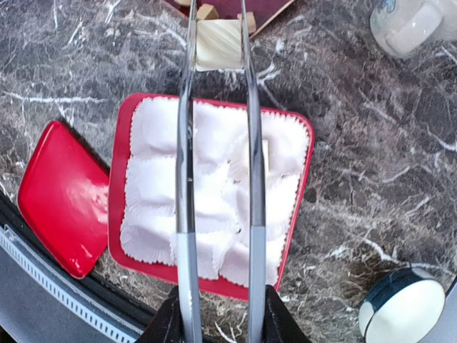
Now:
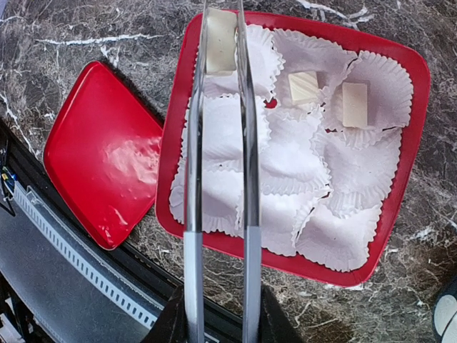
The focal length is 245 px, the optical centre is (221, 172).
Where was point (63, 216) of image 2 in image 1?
[39, 251]
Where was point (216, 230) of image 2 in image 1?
[156, 261]
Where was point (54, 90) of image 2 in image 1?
[22, 141]
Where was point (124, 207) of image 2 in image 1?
[88, 243]
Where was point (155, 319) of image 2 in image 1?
[124, 334]
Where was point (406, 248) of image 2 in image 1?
[323, 264]
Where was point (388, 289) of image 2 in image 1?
[313, 299]
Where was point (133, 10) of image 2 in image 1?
[83, 74]
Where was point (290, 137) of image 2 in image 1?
[206, 187]
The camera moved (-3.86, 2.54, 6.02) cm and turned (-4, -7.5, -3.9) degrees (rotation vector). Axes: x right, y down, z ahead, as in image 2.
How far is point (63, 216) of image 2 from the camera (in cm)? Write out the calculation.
Match in image 1: (39, 251)
Lens distortion: too large to triangulate
Estimated depth ≈ 32.3 cm
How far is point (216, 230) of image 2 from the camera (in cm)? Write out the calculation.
Match in image 1: (156, 261)
Lens distortion: too large to triangulate
Estimated depth ≈ 21.6 cm
